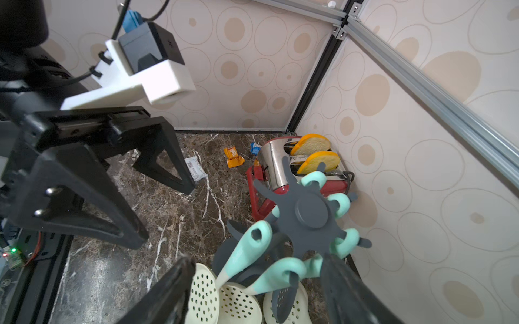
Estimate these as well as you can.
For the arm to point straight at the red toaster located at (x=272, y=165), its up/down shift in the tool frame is 13.2 centimetres down.
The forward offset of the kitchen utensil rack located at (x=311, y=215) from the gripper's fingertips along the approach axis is 5.1 centimetres.
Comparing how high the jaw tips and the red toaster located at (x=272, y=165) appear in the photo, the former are lower.
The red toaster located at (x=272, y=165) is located 37.8 centimetres from the end effector's fingertips.
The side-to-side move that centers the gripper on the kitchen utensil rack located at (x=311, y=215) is 4.2 centimetres to the right.
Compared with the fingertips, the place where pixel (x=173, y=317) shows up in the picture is lower.
